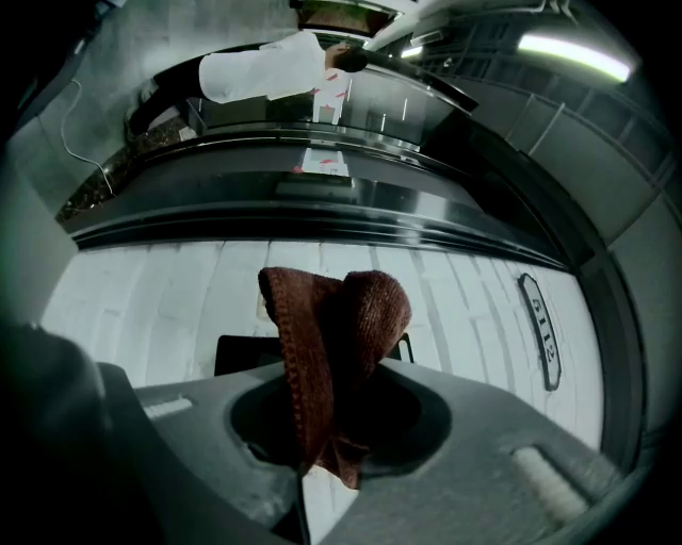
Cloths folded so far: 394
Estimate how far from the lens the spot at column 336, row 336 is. 7.9 cm.
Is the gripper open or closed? Closed on something
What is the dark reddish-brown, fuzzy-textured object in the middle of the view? A piece of cloth
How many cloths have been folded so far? 394 cloths
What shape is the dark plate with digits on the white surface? Long and narrow
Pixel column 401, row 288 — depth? 8.2 cm.
